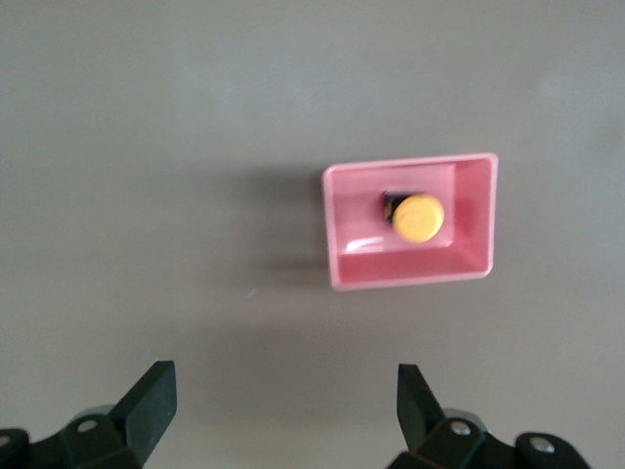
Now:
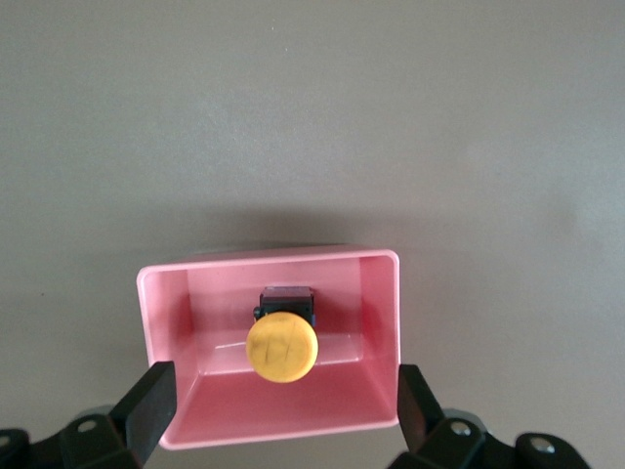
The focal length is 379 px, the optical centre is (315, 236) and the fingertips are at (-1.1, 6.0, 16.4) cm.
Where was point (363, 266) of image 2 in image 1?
[459, 172]
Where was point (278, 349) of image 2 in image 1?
[417, 218]
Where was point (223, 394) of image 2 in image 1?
[361, 263]
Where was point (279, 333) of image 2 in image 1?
[418, 208]
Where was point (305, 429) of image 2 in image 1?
[425, 277]
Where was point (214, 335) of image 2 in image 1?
[349, 226]
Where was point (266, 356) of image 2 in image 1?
[408, 224]
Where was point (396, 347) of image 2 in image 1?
[491, 225]
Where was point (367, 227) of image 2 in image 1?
[461, 144]
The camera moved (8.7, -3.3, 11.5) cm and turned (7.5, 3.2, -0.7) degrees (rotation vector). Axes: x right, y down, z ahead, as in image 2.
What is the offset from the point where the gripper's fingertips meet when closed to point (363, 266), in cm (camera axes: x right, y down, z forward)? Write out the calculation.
Match in image 1: (459, 172)
Lens distortion: small
Without the rotation = (459, 172) rotated by (-7.5, -3.2, 0.7) degrees = (434, 225)
Shift in x = 434 - 363 = 71 px
Pixels from centre = 434 - 315 = 119 px
Depth = (focal length · move right - pixels from centre · move ahead) / shift = (379 · 8.7 - 119 · 11.5) / 71 = (3297.3 - 1368.5) / 71 = 1928.8 / 71 = 27.2 cm
Right of the camera = (x - centre x) · depth / focal length = (363 - 315) · 27.2 / 379 = 3.4 cm
Down from the camera = (y - centre y) · depth / focal length = (266 - 236) · 27.2 / 379 = 2.2 cm
From the fingertips = (right, down, depth) - fingertips = (3.4, 2.2, 27.2) - (-1.1, 6.0, 16.4) = (4.5, -3.8, 10.8) cm
Is that point where the fingertips would close? no
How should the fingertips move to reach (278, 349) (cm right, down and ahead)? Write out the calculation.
Match in image 1: (417, 218)
Lens distortion: small
Without the rotation = (417, 218) rotated by (-7.5, -3.2, 0.7) degrees = (395, 269)
Shift in x = 395 - 278 = 117 px
Pixels from centre = 395 - 315 = 80 px
Depth = (focal length · move right - pixels from centre · move ahead) / shift = (379 · 8.7 - 80 · 11.5) / 117 = (3297.3 - 920) / 117 = 2377.3 / 117 = 20.3 cm
Right of the camera = (x - centre x) · depth / focal length = (278 - 315) · 20.3 / 379 = -2.0 cm
Down from the camera = (y - centre y) · depth / focal length = (349 - 236) · 20.3 / 379 = 6.1 cm
From the fingertips = (right, down, depth) - fingertips = (-2.0, 6.1, 20.3) - (-1.1, 6.0, 16.4) = (-0.9, 0.1, 3.9) cm
Is that point where the fingertips would close? no
